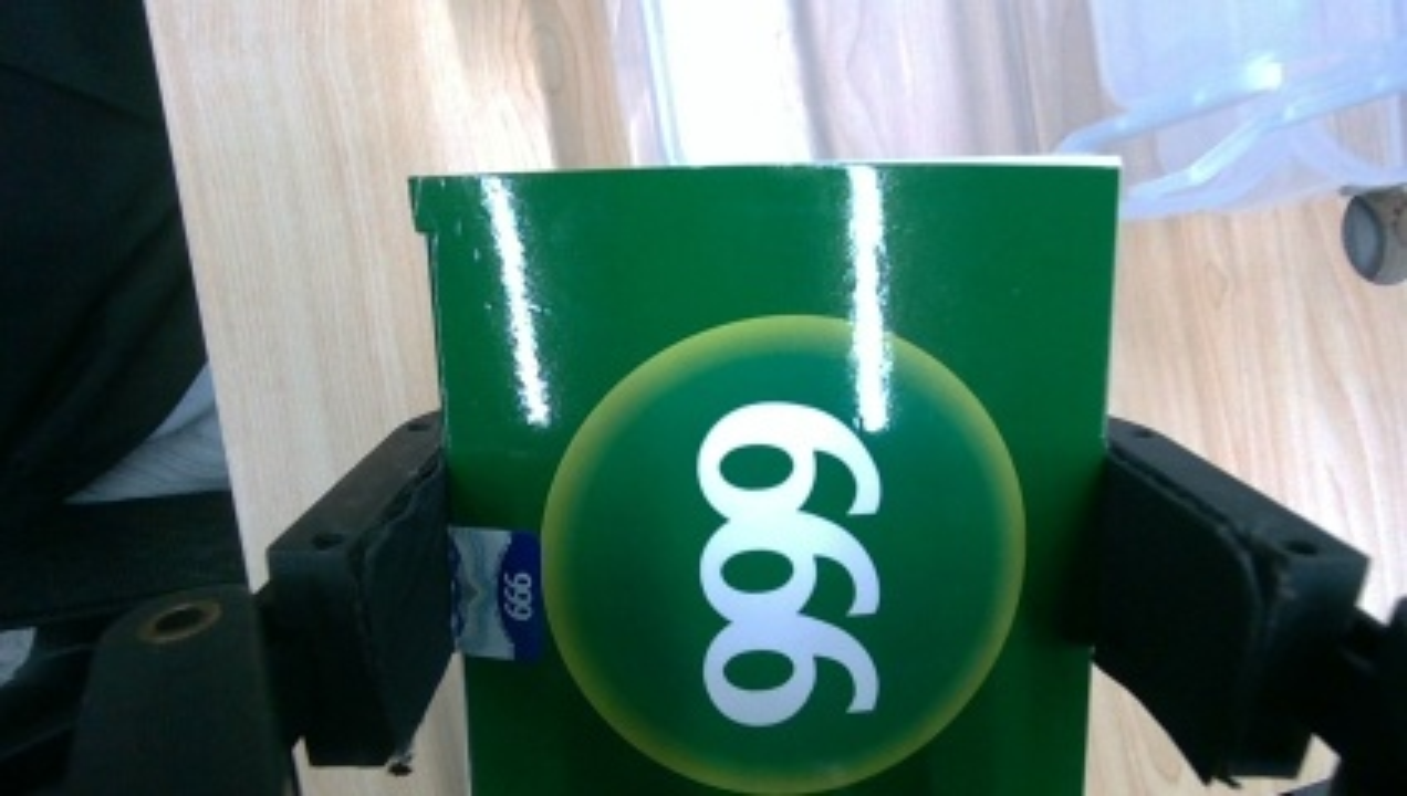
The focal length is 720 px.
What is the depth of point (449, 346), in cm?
8.0
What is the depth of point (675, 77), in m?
0.279
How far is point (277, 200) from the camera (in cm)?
25.1
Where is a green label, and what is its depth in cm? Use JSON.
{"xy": [784, 522], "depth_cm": 8.0}
